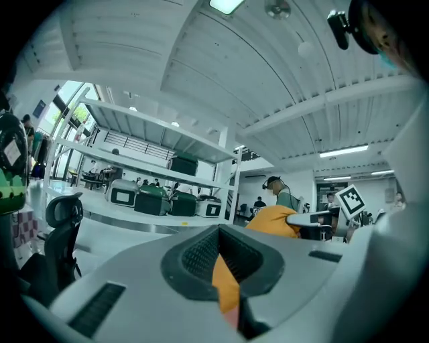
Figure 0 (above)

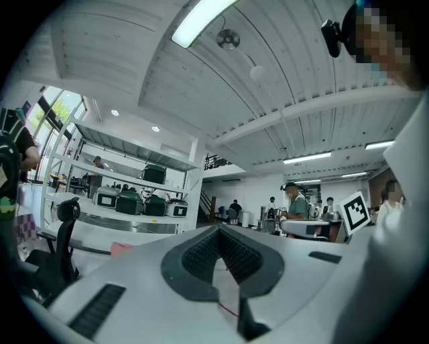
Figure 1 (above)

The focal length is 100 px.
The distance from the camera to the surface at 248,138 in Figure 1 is 236 centimeters.
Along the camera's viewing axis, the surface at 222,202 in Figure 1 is 563 centimeters out.
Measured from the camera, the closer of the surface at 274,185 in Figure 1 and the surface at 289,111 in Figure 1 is the surface at 289,111 in Figure 1.
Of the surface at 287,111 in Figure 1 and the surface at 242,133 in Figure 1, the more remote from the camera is the surface at 242,133 in Figure 1.
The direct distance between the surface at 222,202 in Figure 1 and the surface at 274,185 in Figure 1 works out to 291 centimeters.
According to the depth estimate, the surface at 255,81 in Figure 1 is 106 centimeters from the camera.
